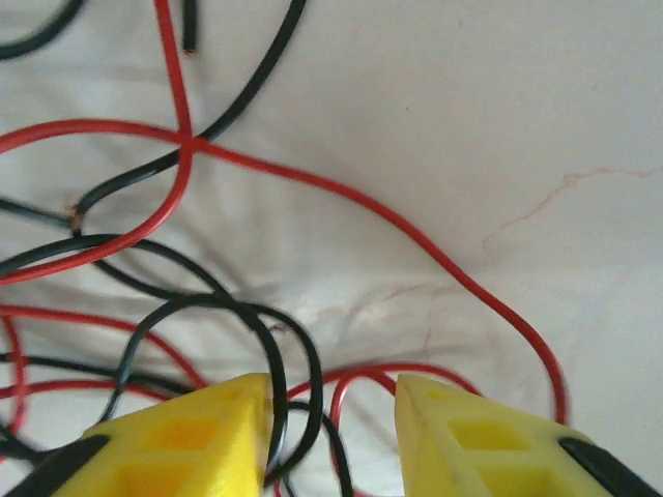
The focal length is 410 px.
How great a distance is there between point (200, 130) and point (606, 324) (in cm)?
13.6

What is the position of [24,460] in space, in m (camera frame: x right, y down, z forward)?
(-0.101, 0.070, 0.134)

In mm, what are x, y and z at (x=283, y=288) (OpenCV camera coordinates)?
(-14, 12, 123)

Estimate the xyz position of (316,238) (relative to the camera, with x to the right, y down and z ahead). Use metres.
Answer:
(-0.004, -0.003, 0.118)

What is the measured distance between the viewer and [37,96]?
0.104 meters

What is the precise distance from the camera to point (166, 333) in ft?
0.421

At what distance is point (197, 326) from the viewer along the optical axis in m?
0.128

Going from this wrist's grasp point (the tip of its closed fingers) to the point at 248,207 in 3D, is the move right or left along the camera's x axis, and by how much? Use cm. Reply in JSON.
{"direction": "left", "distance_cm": 2.4}

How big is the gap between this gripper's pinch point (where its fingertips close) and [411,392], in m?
0.019

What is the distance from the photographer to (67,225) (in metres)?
0.115

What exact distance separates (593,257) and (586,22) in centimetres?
6.4

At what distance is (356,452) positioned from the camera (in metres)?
0.146

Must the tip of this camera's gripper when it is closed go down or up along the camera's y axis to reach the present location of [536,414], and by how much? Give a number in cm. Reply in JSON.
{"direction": "down", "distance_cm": 2.4}

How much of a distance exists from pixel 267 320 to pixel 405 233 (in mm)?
50

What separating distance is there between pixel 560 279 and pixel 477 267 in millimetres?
27

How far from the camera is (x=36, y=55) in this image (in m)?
0.101

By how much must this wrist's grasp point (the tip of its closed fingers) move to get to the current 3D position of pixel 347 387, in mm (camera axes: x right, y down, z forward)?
(5, 13, 42)

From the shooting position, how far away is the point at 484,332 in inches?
5.09

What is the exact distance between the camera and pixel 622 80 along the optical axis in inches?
4.09

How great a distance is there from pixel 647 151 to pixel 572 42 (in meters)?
0.038

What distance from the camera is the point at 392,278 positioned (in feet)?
0.402

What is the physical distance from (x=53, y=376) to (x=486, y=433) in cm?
13.5

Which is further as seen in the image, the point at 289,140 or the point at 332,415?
the point at 332,415

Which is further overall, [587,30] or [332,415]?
[332,415]

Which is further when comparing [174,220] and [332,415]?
[332,415]
